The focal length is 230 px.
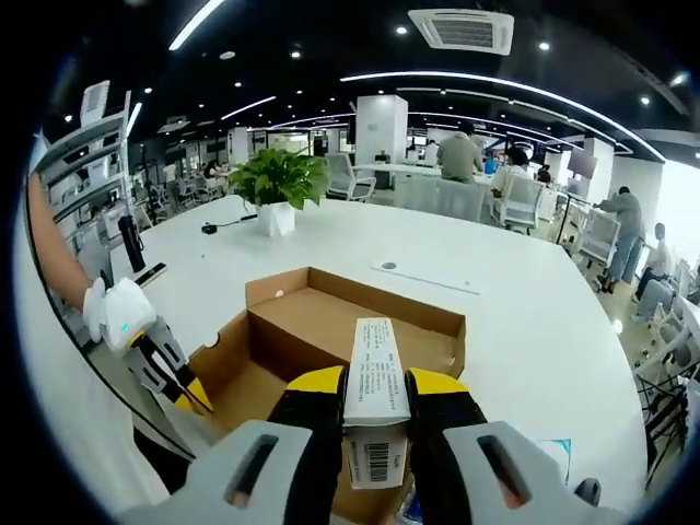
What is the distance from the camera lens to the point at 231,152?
5.11 metres

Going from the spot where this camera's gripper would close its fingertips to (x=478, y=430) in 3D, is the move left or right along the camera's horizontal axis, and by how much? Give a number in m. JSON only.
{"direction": "right", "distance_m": 0.024}

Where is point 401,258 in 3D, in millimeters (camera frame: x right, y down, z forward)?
(103, -27, 661)

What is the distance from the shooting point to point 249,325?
0.31m

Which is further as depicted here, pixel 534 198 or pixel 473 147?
pixel 473 147

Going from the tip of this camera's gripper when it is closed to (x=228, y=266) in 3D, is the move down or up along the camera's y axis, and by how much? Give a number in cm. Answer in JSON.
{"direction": "up", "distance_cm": 6.1}

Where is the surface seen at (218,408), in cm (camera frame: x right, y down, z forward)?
(-21.7, 20.6, 24.0)

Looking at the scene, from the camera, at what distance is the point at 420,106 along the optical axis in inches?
190.94

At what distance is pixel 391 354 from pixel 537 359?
1.289 feet

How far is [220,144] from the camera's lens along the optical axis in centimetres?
493.5

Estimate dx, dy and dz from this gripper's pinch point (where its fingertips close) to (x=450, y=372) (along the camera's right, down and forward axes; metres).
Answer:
(0.088, 0.068, 0.114)

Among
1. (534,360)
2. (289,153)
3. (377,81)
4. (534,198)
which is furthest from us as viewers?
(377,81)

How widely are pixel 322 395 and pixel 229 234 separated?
968 millimetres

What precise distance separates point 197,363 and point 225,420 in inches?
3.60

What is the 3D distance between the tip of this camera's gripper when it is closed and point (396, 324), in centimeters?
23.5

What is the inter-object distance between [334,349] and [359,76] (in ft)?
16.72

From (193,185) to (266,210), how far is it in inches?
214.78

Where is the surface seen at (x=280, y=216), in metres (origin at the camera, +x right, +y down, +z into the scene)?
(-0.304, -0.186, 0.771)

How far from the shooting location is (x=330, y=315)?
34.7 cm

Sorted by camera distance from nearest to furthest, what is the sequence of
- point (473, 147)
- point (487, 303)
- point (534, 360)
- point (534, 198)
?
1. point (534, 360)
2. point (487, 303)
3. point (534, 198)
4. point (473, 147)

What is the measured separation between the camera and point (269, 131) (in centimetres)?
508.8

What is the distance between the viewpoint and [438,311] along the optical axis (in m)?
0.35

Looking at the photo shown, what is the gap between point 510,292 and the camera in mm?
512

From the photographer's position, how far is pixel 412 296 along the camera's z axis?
1.651ft

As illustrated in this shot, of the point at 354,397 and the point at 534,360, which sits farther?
the point at 534,360

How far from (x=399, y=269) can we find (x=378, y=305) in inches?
9.38
